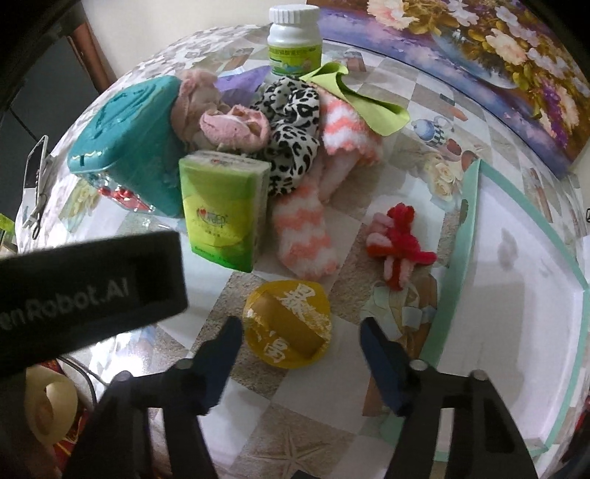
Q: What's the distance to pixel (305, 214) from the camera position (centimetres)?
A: about 12.7 cm
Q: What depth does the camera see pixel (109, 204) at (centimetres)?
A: about 15.9 cm
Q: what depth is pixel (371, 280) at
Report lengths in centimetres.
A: about 14.3 cm
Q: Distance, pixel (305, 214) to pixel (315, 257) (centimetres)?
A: about 2.5 cm
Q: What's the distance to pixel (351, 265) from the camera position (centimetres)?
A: about 14.5 cm
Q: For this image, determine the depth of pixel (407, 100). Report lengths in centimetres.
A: about 20.2 cm
